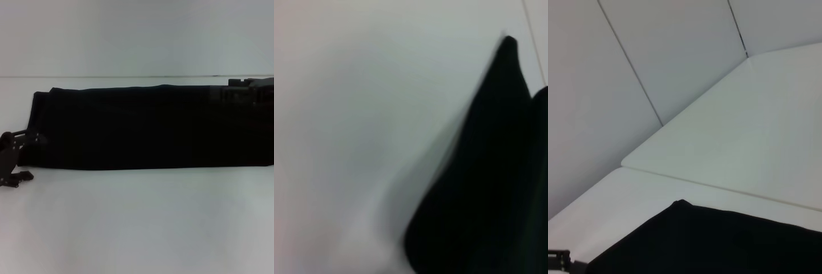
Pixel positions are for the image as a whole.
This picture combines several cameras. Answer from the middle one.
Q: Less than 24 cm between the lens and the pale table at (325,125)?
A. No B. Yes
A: B.
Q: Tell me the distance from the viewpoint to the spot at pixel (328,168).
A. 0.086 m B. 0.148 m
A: B.
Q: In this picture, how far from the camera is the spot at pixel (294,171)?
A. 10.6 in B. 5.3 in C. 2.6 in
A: B.
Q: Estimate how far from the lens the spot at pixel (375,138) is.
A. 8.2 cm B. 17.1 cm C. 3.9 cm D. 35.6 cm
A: B.
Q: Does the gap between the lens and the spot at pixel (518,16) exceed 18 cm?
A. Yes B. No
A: A.
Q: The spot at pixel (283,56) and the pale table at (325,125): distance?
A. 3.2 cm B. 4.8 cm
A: A.
